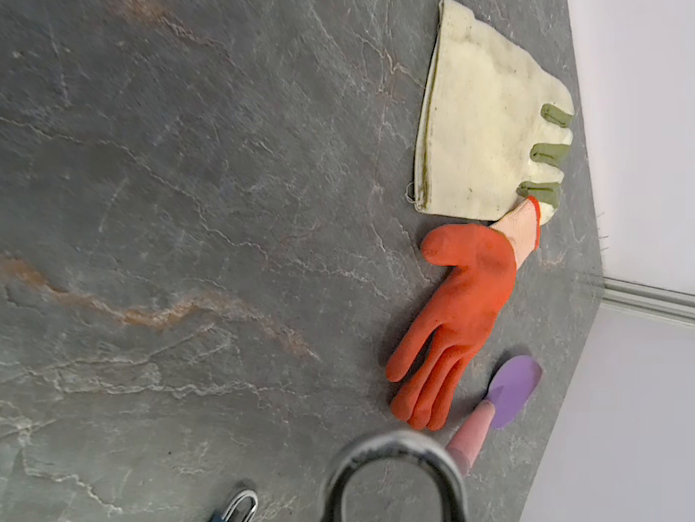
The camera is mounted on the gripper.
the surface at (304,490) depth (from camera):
31.1 centimetres
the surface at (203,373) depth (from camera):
24.4 centimetres
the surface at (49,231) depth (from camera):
18.6 centimetres
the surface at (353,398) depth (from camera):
33.3 centimetres
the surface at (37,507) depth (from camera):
19.8 centimetres
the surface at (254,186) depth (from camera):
24.7 centimetres
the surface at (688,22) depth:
47.1 centimetres
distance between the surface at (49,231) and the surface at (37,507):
9.9 centimetres
